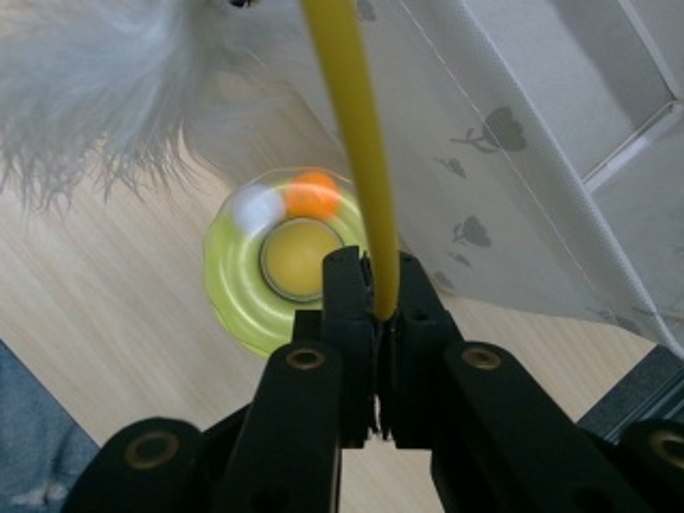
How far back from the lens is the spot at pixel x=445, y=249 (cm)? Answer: 30.0 centimetres, roughly.
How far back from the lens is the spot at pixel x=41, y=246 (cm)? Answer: 31.0 centimetres, roughly.
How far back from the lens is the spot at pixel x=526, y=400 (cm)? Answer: 6.3 centimetres, roughly.
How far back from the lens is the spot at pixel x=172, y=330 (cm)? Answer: 32.8 centimetres, roughly.
